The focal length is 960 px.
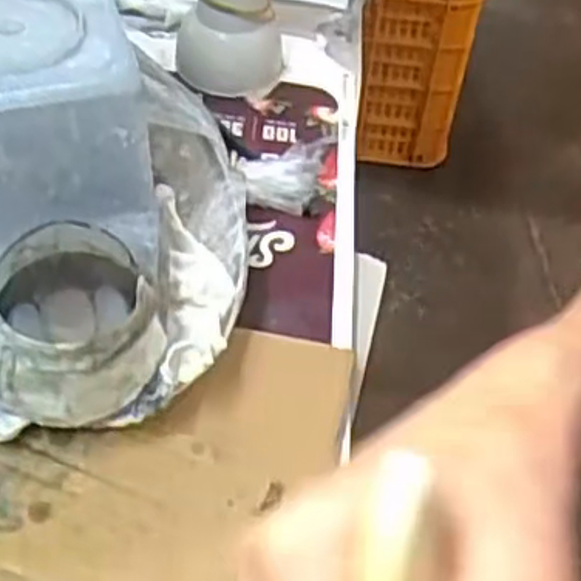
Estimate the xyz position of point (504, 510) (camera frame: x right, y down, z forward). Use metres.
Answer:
(0.045, 0.047, 0.203)

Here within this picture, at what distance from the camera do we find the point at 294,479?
43.4cm

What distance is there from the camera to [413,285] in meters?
1.54

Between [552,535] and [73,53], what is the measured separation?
304 millimetres

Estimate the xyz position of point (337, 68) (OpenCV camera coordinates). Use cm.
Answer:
(3.2, -15.0, 64.9)

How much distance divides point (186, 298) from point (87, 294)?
0.05m

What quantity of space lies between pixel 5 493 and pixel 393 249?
4.293ft

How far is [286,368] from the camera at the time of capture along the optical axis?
48.3 cm

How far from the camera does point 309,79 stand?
25.31 inches

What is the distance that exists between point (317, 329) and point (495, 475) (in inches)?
11.67

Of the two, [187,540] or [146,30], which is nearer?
[187,540]

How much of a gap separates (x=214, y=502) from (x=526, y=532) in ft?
0.79

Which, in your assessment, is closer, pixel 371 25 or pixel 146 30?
pixel 146 30

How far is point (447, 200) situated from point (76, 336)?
4.368 ft

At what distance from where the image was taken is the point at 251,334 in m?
0.49

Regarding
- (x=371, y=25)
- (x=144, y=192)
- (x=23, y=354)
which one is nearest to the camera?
(x=23, y=354)

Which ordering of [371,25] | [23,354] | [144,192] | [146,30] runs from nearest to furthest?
[23,354] → [144,192] → [146,30] → [371,25]

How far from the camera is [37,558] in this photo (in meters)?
0.40

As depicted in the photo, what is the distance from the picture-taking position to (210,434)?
446 millimetres

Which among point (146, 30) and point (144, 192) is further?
point (146, 30)

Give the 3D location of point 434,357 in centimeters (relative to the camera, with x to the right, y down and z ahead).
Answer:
(22.9, 10.7, 151.6)

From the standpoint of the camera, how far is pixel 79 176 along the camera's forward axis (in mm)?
432

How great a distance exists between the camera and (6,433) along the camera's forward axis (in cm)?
42.5
